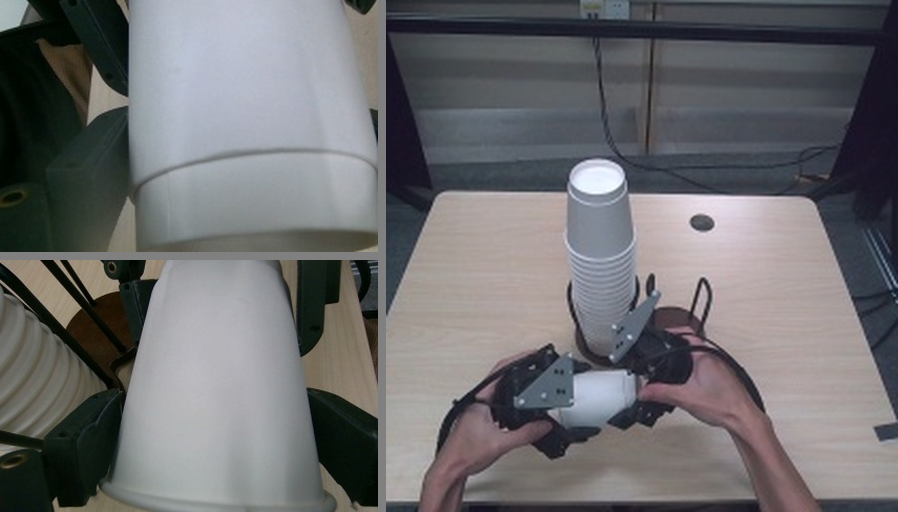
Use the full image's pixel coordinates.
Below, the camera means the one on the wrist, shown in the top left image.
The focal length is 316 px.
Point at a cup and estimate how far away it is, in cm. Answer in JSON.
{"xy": [242, 78], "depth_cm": 6.1}
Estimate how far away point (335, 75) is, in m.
0.07
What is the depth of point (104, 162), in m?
0.07
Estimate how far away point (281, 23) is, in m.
0.07
